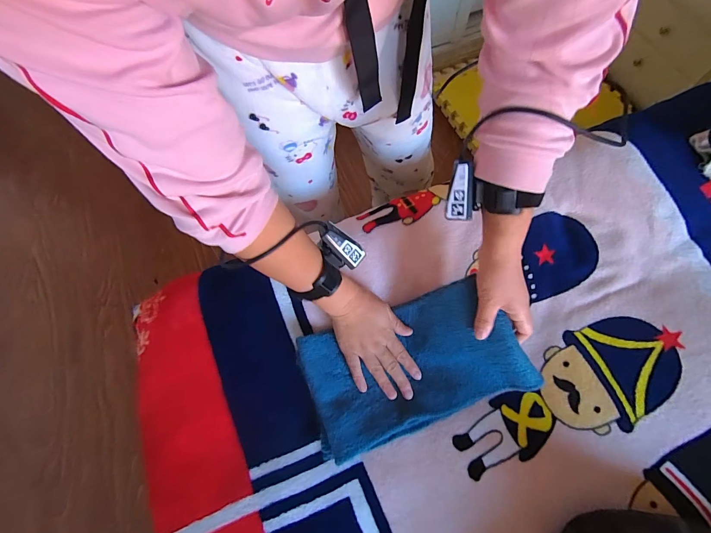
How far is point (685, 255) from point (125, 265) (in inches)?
59.00

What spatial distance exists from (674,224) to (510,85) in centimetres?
47.5

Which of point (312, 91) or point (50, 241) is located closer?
point (312, 91)

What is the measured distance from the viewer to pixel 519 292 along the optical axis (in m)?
0.407

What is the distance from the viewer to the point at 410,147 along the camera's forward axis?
0.673m

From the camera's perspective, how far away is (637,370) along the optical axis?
493 millimetres

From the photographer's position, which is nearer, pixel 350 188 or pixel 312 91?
pixel 312 91

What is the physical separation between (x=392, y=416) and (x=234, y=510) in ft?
0.784

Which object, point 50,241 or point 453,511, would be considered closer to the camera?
point 453,511

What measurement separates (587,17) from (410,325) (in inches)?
15.26

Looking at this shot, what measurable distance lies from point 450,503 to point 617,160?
61.9 centimetres

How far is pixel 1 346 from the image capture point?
1.085 m

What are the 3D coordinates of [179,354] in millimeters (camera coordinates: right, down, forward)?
(-267, 133, 511)

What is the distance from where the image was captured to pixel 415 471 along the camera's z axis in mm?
459

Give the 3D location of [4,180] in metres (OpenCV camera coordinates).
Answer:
(-1.409, -0.343, 1.348)

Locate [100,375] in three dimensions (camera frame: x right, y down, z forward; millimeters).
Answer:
(-802, 342, 1056)

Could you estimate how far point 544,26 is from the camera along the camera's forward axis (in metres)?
0.274

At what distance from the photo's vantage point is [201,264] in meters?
1.193

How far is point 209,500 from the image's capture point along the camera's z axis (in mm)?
445

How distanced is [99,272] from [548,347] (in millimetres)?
1371

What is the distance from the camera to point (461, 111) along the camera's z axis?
4.138ft

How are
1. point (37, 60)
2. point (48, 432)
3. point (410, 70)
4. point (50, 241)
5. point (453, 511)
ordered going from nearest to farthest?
1. point (37, 60)
2. point (453, 511)
3. point (410, 70)
4. point (48, 432)
5. point (50, 241)

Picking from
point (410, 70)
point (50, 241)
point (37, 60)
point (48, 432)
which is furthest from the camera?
point (50, 241)
